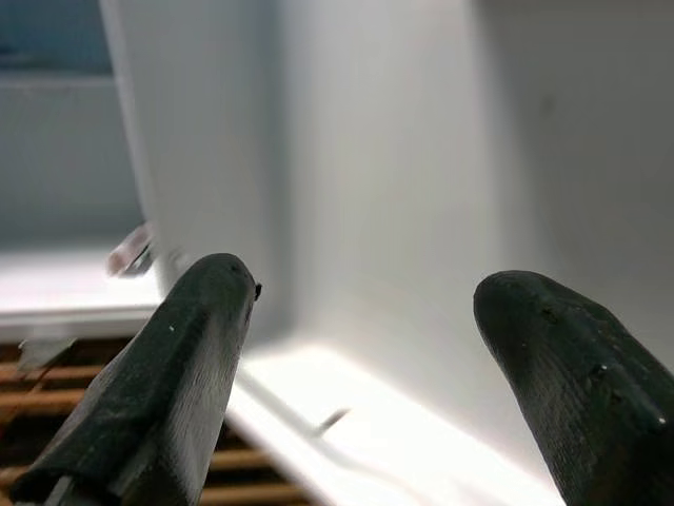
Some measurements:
pixel (175,361) depth value = 61 millimeters
pixel (315,124) depth value = 208 millimeters
pixel (317,76) depth value = 198 millimeters
pixel (325,343) depth value = 237 millimeters
